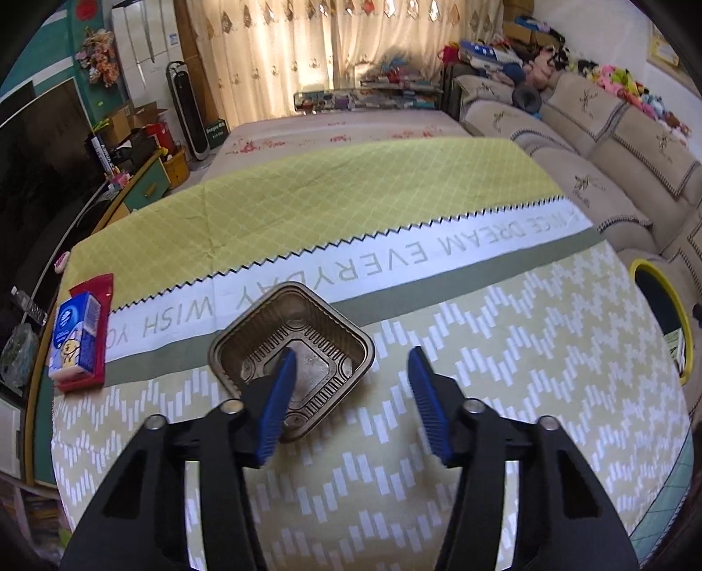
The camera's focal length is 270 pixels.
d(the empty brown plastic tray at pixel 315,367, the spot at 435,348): 7.1 cm
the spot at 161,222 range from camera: 20.9 cm
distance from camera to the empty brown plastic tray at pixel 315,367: 14.9 cm
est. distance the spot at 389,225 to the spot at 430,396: 15.4 cm
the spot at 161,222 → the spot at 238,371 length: 17.5 cm
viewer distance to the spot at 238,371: 14.2 cm
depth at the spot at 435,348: 15.3 cm
